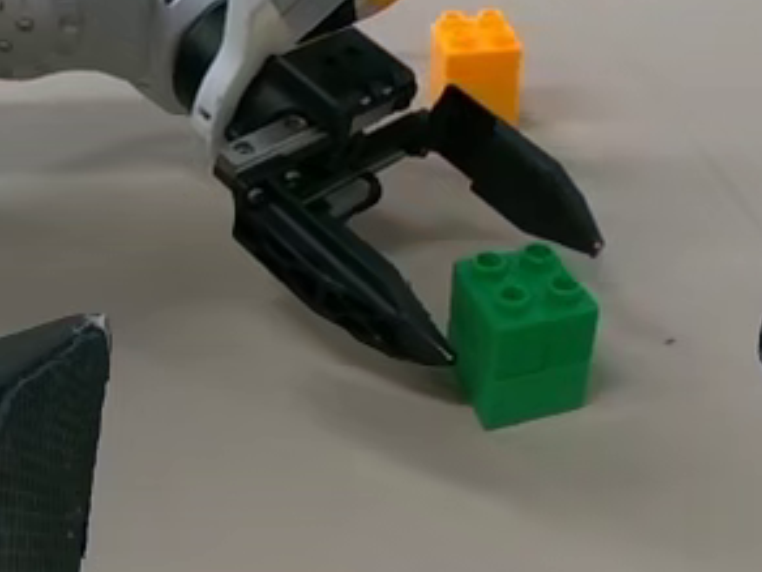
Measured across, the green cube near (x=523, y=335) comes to 0.042 m.
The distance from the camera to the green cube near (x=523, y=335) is 0.271 m.
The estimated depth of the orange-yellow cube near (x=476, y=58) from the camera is 0.397 m.
